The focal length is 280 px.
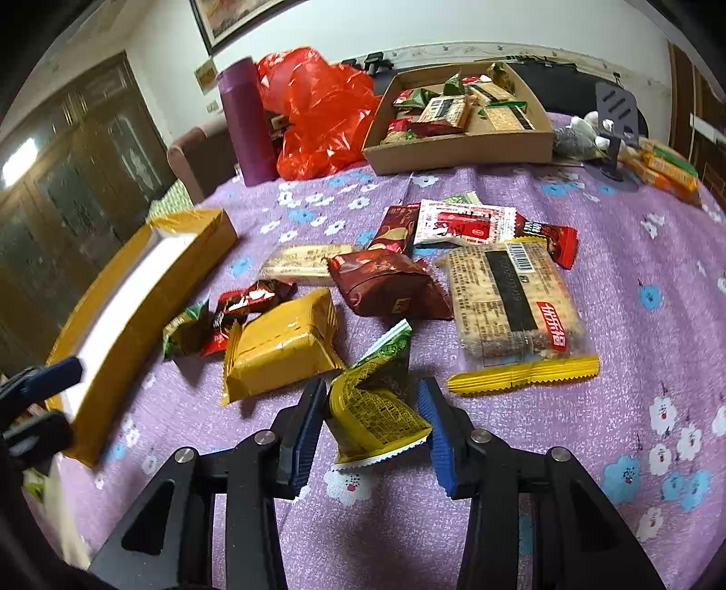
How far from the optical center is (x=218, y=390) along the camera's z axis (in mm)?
163

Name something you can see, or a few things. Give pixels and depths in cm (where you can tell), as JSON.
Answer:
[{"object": "phone stand", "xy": [615, 114]}, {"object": "red plastic bag", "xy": [318, 114], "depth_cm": 29.9}, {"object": "long cracker pack", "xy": [513, 300], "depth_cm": 13.2}, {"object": "yellow packet", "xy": [282, 345], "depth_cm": 13.5}, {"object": "crumpled yellow-green packet", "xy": [372, 409], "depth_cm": 10.4}, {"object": "purple bottle", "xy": [247, 123], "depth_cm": 32.2}]

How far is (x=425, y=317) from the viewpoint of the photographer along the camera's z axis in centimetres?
16.1

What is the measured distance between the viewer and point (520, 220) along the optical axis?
17.5cm

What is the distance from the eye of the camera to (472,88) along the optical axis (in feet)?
0.941

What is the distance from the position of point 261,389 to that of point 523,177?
0.947 ft

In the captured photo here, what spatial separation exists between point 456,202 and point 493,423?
15.9 cm

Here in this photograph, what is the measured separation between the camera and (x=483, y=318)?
130 millimetres

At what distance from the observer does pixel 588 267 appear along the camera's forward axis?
0.490 ft

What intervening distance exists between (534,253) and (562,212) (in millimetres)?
91

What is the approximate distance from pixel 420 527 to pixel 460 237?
175 millimetres

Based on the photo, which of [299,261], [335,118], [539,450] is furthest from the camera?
[335,118]

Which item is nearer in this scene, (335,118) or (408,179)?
(408,179)

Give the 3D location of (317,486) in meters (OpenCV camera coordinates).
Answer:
(-0.025, 0.084, 0.114)

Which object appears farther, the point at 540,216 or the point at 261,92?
the point at 261,92

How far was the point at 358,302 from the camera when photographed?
0.132 m

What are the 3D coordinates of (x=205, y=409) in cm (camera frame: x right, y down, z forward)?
(-11.0, 6.5, 15.5)

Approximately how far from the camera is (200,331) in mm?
181
